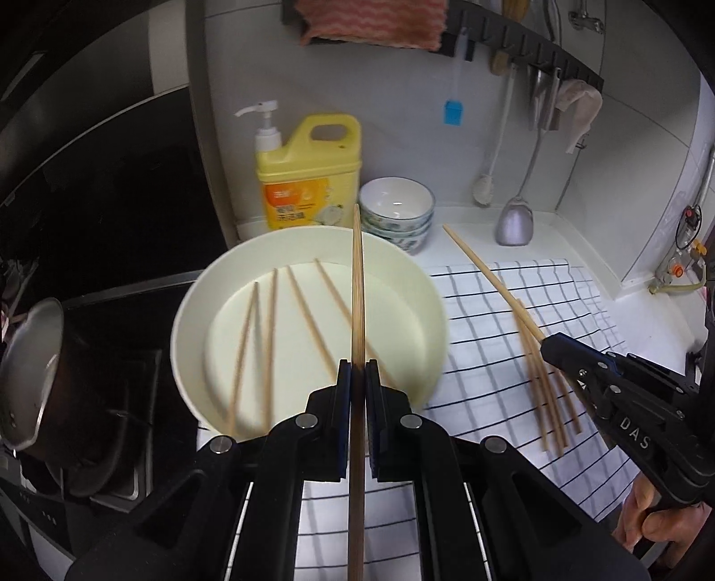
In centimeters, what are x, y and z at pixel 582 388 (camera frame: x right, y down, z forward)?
(13.2, 5.2, 11.4)

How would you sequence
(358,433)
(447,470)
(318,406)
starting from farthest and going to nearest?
(358,433)
(318,406)
(447,470)

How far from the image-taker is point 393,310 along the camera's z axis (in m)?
0.344

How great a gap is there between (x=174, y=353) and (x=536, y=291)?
53.2 cm

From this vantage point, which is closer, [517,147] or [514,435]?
[514,435]

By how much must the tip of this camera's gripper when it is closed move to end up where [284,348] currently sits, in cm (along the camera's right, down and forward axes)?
(-8.3, 2.1, 17.0)

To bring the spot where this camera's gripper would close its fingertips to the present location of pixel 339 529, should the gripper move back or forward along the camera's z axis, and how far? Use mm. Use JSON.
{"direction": "forward", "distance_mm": 62}

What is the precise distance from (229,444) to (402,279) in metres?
0.302

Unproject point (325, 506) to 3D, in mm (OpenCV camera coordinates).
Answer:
(-31, 199, 208)

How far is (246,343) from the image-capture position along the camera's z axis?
11.80 inches

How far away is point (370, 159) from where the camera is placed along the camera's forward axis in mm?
409

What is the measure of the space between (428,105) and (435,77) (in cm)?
5.1

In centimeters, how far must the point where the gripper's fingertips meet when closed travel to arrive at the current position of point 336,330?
19.1

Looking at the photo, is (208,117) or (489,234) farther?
(489,234)

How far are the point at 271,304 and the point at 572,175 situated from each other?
2.410ft

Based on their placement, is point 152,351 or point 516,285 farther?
point 516,285

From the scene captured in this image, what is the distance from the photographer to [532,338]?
1.139 feet

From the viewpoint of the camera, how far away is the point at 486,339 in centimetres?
34.6

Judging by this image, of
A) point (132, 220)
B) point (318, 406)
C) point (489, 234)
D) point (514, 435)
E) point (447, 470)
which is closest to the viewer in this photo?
point (447, 470)

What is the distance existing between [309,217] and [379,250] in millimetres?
110

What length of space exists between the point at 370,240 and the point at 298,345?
16.1cm

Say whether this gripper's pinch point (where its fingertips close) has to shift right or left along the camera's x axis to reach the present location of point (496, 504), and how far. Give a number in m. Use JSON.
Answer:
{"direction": "right", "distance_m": 0.035}

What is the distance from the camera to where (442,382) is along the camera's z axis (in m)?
0.303

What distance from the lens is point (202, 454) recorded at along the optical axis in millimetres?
60

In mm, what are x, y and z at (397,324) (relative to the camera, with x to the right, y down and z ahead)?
(48, 30, 331)

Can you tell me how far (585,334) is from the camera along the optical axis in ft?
1.149

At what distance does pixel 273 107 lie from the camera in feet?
0.830
